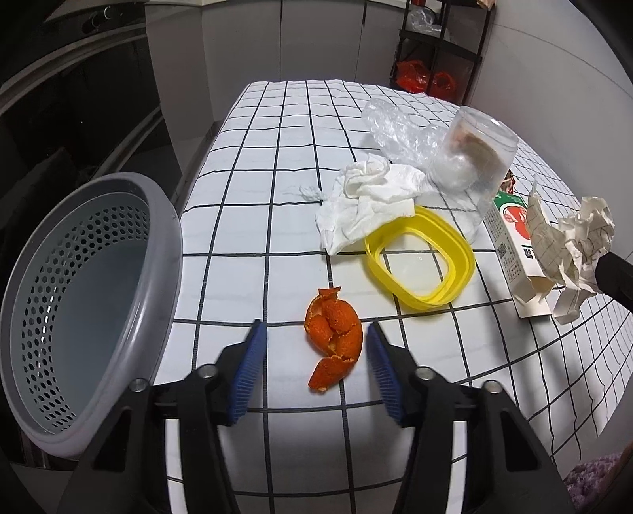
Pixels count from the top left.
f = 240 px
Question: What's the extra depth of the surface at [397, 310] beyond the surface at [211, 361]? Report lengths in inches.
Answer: 1.0 in behind.

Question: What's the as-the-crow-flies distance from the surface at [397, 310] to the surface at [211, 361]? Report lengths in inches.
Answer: I get 4.3 in.

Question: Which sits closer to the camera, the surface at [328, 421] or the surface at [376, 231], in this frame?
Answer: Going with the surface at [328, 421].

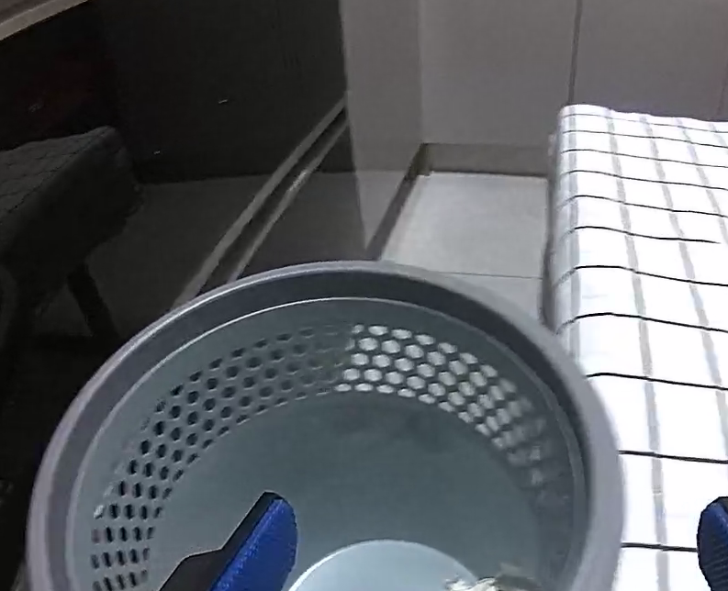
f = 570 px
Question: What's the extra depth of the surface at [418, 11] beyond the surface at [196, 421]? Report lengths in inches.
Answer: 31.8 in behind.

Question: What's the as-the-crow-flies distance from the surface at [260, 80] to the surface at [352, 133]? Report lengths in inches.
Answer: I get 12.4 in.

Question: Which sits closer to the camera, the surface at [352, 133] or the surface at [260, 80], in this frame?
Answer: Going with the surface at [260, 80].

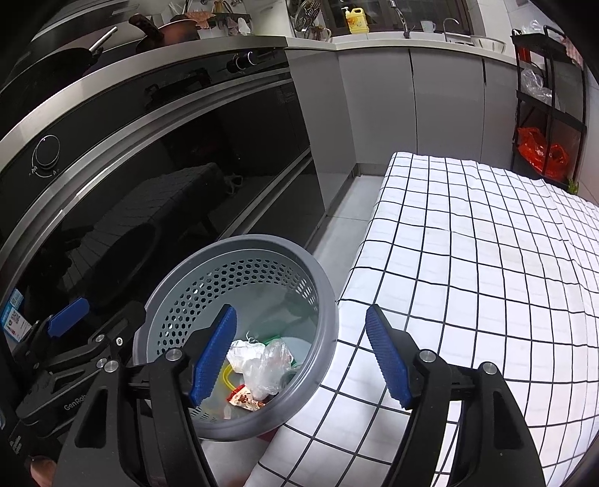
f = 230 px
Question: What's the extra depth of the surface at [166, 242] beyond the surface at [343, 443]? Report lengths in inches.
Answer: 8.7 in behind.

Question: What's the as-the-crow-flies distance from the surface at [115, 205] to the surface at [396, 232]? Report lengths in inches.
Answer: I get 16.3 in.

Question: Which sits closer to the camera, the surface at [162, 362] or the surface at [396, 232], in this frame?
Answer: Going with the surface at [162, 362].

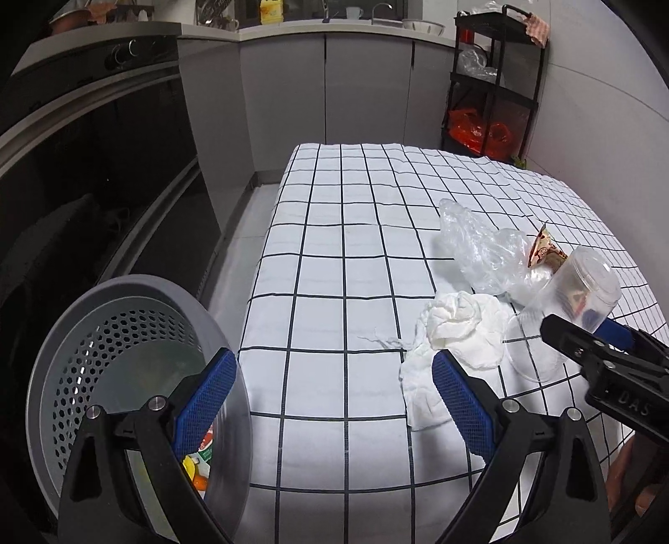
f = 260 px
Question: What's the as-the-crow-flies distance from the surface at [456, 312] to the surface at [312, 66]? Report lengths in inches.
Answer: I get 42.7 in.

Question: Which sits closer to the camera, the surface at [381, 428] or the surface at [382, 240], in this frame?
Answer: Going with the surface at [381, 428].

